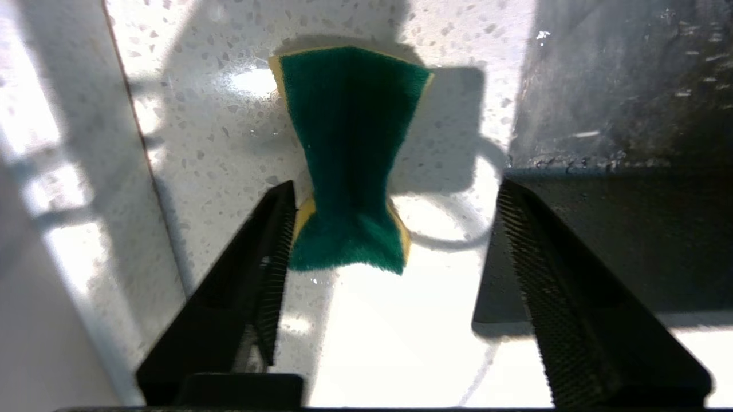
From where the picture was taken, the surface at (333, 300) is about 7.9 inches away.
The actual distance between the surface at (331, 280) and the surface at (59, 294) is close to 4.4 inches.
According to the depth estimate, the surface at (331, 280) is 7.7 inches from the camera.
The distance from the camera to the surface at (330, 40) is 5.5 inches.
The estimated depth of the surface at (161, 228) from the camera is 6.6 inches.
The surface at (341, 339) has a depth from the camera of 8.5 inches.
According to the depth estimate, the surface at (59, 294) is 4.9 inches from the camera.
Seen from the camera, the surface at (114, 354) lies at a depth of 5.8 inches.
